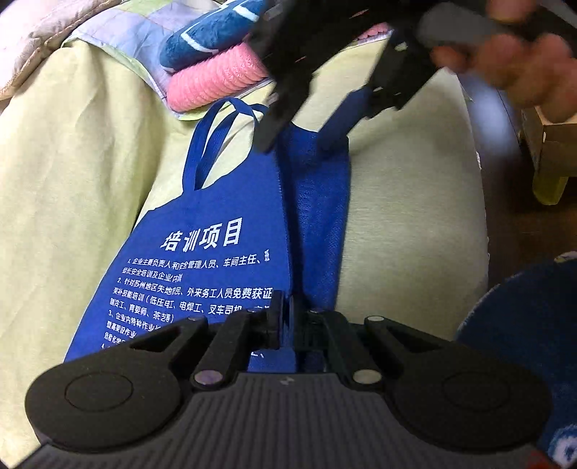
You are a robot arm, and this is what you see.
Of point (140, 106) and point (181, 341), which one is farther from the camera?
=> point (140, 106)
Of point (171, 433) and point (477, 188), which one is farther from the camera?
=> point (477, 188)
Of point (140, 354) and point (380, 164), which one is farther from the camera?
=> point (380, 164)
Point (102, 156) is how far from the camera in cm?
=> 45.8
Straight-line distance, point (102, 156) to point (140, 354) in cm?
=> 57.5
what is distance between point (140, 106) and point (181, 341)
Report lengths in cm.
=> 64.9
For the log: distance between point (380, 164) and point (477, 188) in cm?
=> 8.1
